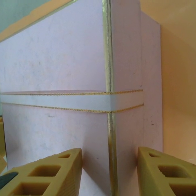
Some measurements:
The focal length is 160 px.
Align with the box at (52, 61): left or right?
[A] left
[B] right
[A]
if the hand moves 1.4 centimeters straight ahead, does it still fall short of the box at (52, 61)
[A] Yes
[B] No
[A]
